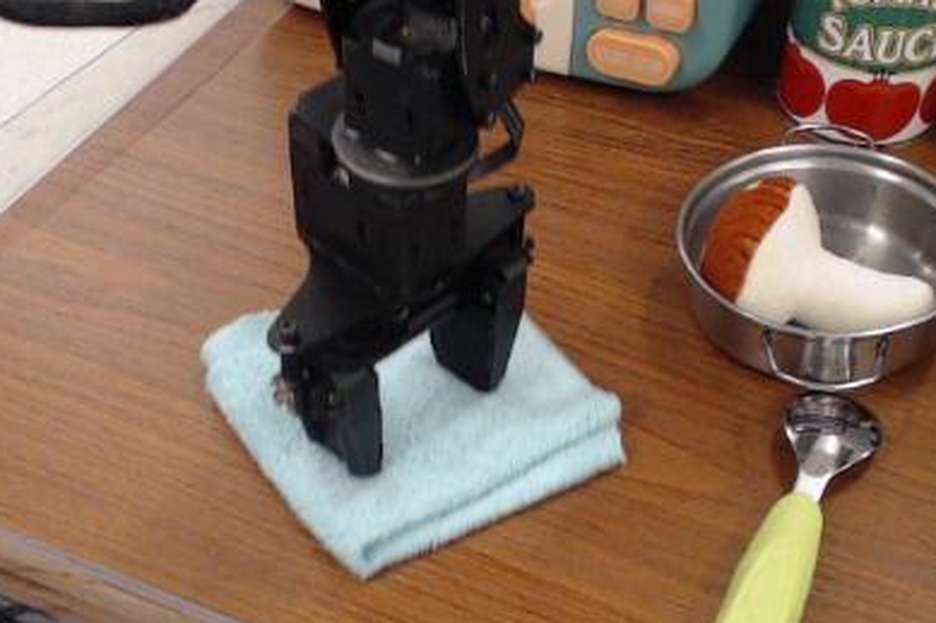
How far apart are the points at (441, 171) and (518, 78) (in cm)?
3.4
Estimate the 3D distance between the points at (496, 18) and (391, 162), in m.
0.048
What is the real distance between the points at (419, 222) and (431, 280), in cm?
2.5
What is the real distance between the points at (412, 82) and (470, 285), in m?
0.096
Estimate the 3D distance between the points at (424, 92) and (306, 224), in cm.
7.6
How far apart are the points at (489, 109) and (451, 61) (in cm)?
2.0
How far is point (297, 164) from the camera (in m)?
0.414
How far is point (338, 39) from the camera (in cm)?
37.9
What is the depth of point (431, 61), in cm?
36.1
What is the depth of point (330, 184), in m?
0.407
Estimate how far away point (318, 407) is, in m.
0.423
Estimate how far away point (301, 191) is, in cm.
41.9
